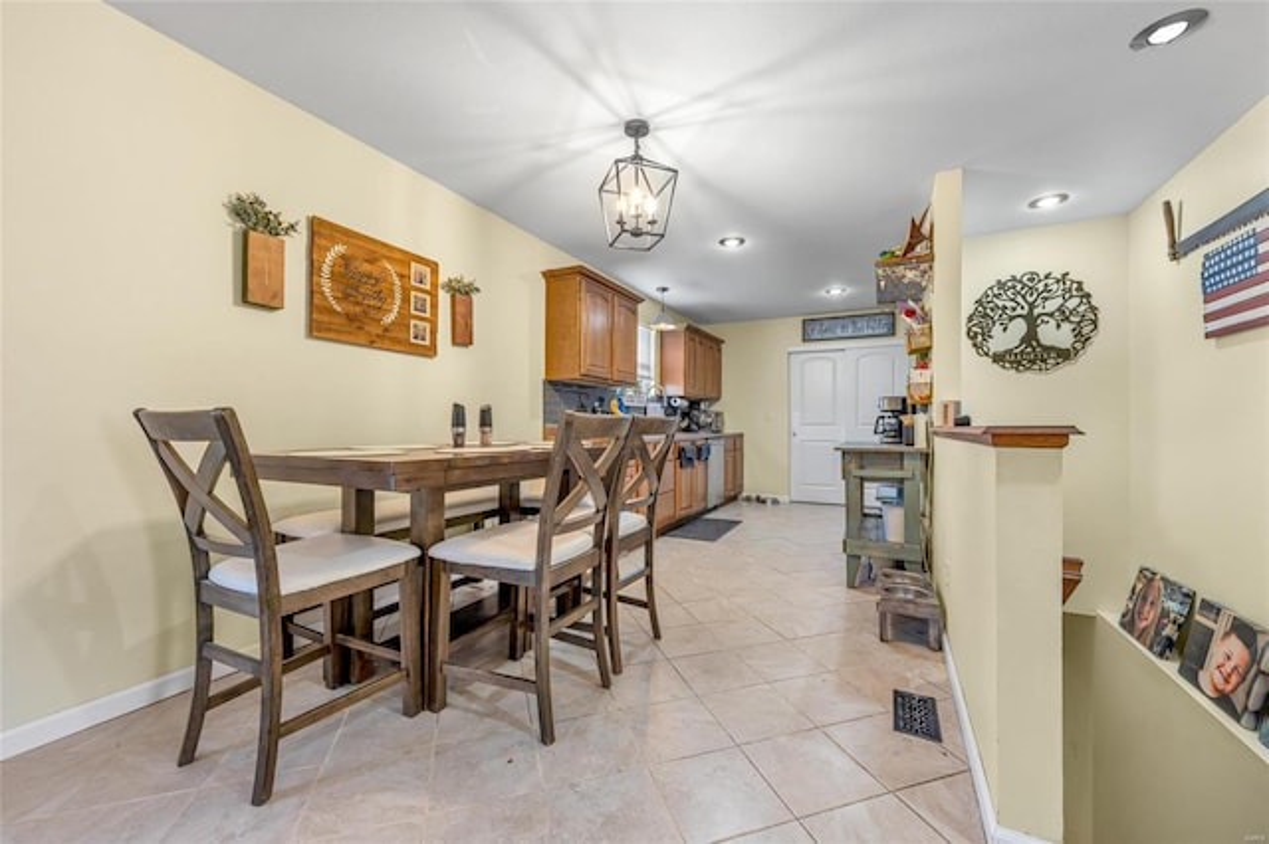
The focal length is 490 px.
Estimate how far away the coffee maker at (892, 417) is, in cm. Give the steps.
Edges: (890, 396), (890, 443)
Real size ≈ 35.6 cm
Size in the image = 443 - 396 = 47 px
Depth = focal length · real size / size in the image = 490 · 35.6 / 47 = 371.1 cm
